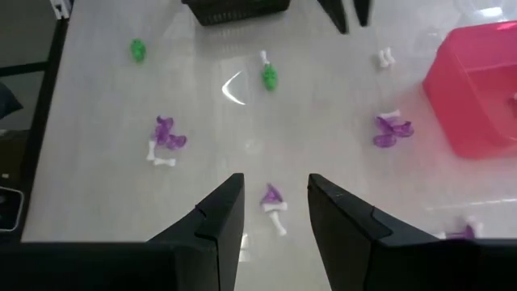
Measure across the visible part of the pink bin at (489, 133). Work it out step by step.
Actual span ≈ 13.1 cm
Edges: (470, 27), (470, 158)
Apparent span = 158 - 27 = 131 px
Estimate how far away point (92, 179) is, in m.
0.30
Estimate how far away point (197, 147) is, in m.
0.31
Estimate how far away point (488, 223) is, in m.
0.25
